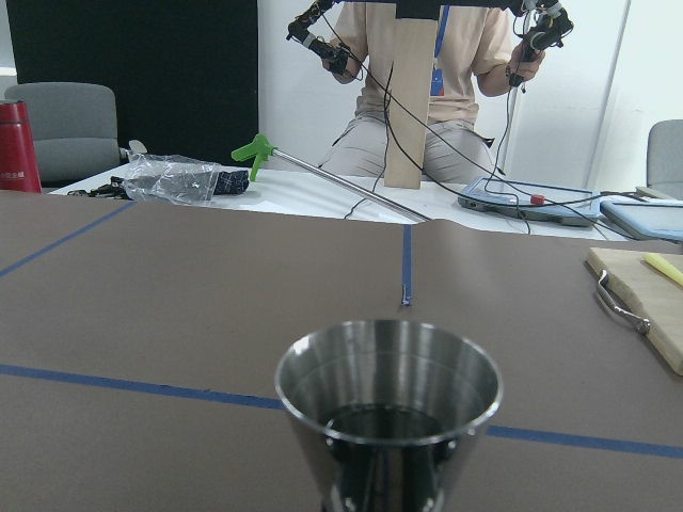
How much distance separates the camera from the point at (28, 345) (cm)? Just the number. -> 38.6
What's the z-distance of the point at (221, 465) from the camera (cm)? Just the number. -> 28.4
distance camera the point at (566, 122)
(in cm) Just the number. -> 244.5
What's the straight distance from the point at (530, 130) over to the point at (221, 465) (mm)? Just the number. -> 2538
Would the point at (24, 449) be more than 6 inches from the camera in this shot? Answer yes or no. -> Yes.
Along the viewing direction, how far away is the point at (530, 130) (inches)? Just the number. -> 97.8
